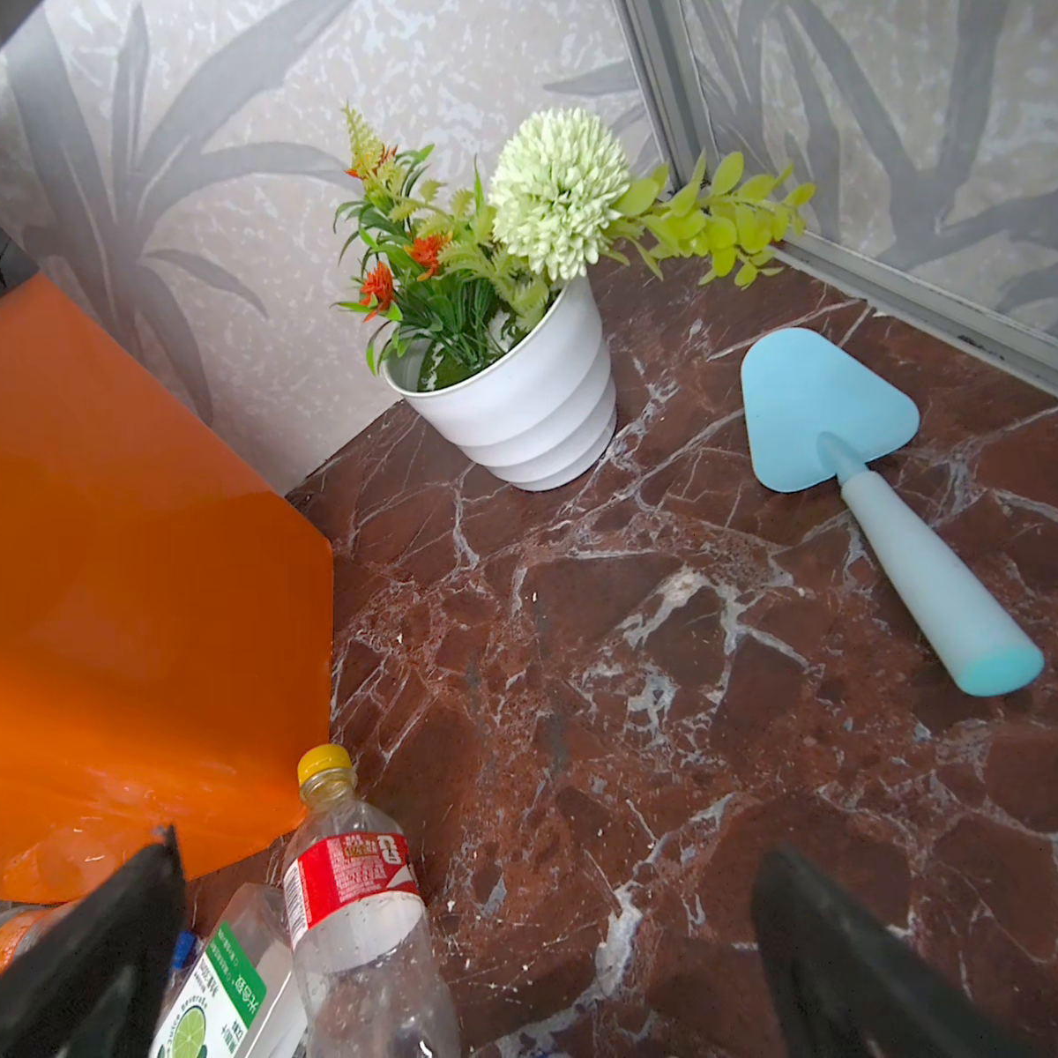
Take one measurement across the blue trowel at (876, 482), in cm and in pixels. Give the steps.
True size ≈ 19.1 cm
Edge pixels: (749, 350), (1043, 656)
Size in pixels = √((1043 − 749)² + (656 − 350)²) = 424 px
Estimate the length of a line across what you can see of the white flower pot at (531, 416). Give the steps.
True size ≈ 10.4 cm
Edge pixels: (444, 436), (610, 364)
Size in pixels = √((610 − 444)² + (436 − 364)²) = 181 px
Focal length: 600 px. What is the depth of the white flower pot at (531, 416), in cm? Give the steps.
Distance = focal length × true size ÷ size in pixels = 600 × 10.4 ÷ 181 = 34.5 cm
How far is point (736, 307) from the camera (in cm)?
39.1
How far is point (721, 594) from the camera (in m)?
0.30
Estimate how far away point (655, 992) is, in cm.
23.3
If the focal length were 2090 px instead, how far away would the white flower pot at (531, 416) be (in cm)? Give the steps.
Distance = focal length × true size ÷ size in pixels = 2090 × 10.4 ÷ 181 = 120.1 cm
